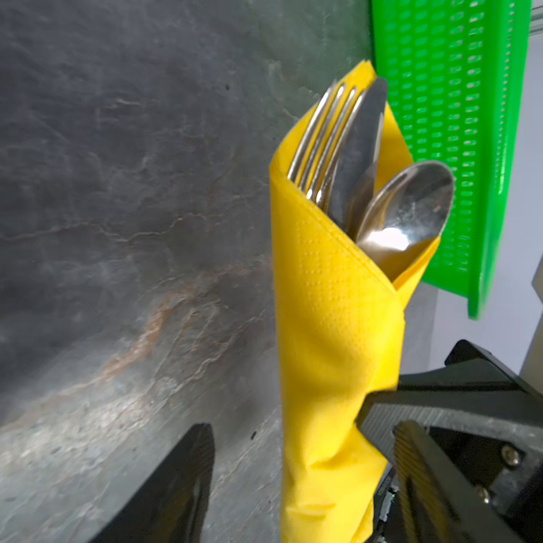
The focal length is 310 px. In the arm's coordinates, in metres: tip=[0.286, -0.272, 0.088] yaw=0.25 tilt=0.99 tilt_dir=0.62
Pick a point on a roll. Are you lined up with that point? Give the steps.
Roll: pixel (333, 352)
Where the gripper would land if it went straight down: (162, 375)
Gap right in the picture: about 0.015 m
Gap up in the picture: about 0.023 m
Picture right, in the arm's axes = (cos(yaw), sin(yaw)) = (cos(0.25), sin(0.25)) = (0.969, 0.247)
Picture up, in the arm's axes = (-sin(yaw), cos(yaw)) = (-0.247, 0.969)
Move = gap right * picture right + gap up * picture up = 0.015 * (0.969, 0.247) + 0.023 * (-0.247, 0.969) = (0.009, 0.026) m
Target = tip + move = (0.286, -0.272) + (0.009, 0.026) = (0.295, -0.246) m
Distance to move = sqrt(0.009^2 + 0.026^2) = 0.028 m
Lined up (within 0.02 m)? 0.028 >= 0.02, so no
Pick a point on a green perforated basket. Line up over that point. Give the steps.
Green perforated basket: pixel (446, 140)
Where the gripper would land if it went straight down: (162, 375)
Gap right in the picture: about 0.202 m
Gap up in the picture: about 0.118 m
Picture right, in the arm's axes = (cos(yaw), sin(yaw)) = (cos(0.25), sin(0.25)) = (0.969, 0.247)
Picture up, in the arm's axes = (-sin(yaw), cos(yaw)) = (-0.247, 0.969)
Move = gap right * picture right + gap up * picture up = 0.202 * (0.969, 0.247) + 0.118 * (-0.247, 0.969) = (0.167, 0.164) m
Target = tip + move = (0.286, -0.272) + (0.167, 0.164) = (0.453, -0.108) m
Distance to move = sqrt(0.167^2 + 0.164^2) = 0.234 m
Lined up before the move (within 0.02 m)? 0.234 >= 0.02, so no
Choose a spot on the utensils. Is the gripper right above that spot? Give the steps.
Utensils: pixel (357, 179)
Where the gripper would land if it went straight down: (162, 375)
Gap right in the picture: about 0.026 m
Gap up in the picture: about 0.075 m
Picture right, in the arm's axes = (cos(yaw), sin(yaw)) = (cos(0.25), sin(0.25)) = (0.969, 0.247)
Picture up, in the arm's axes = (-sin(yaw), cos(yaw)) = (-0.247, 0.969)
Move = gap right * picture right + gap up * picture up = 0.026 * (0.969, 0.247) + 0.075 * (-0.247, 0.969) = (0.007, 0.079) m
Target = tip + move = (0.286, -0.272) + (0.007, 0.079) = (0.293, -0.193) m
Distance to move = sqrt(0.007^2 + 0.079^2) = 0.079 m
Lined up (within 0.02 m)? 0.079 >= 0.02, so no
